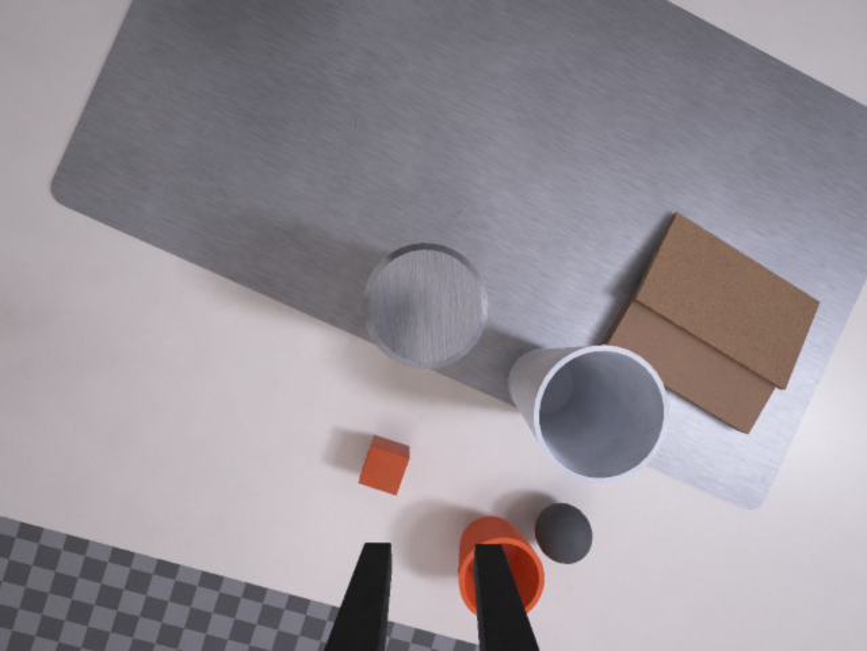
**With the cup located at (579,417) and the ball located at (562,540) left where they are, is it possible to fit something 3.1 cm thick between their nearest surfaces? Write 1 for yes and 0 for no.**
1

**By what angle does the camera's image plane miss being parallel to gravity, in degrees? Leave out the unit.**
86

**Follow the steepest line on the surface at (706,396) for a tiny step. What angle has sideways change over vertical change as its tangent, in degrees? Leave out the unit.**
90

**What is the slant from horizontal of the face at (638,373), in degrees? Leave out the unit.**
83

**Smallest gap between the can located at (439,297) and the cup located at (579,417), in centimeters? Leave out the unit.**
4.3

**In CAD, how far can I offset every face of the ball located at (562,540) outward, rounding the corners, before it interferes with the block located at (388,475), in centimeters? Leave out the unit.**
11.0

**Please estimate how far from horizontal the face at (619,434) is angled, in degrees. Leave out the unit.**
84

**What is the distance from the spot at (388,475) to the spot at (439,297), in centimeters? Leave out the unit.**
16.1

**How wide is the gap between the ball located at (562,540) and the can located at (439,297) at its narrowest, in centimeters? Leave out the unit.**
15.0

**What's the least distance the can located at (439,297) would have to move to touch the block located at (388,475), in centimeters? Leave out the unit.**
7.3

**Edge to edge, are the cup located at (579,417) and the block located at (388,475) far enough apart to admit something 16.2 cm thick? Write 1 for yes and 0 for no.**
0

